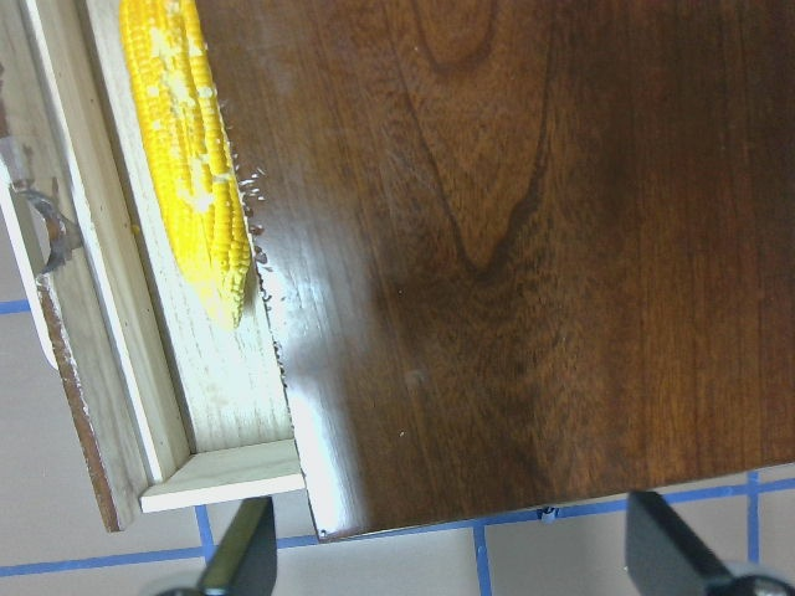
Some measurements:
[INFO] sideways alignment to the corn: 12 centimetres to the left.
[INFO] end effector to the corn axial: 14 centimetres.
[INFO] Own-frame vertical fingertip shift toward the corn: Up.
